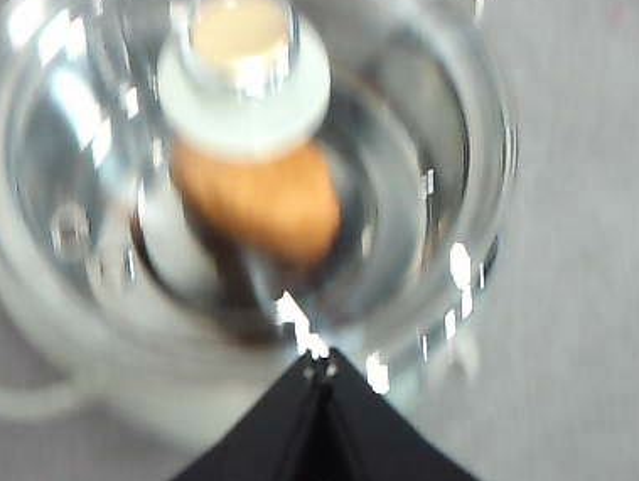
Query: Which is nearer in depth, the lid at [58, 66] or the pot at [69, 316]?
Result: The pot
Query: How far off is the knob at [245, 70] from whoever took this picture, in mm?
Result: 282 mm
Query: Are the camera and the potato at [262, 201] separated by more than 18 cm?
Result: Yes
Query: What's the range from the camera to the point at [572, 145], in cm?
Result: 50.4 cm
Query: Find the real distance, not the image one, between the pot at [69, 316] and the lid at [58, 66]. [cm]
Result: 13.1 cm
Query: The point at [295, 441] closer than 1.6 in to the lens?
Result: No
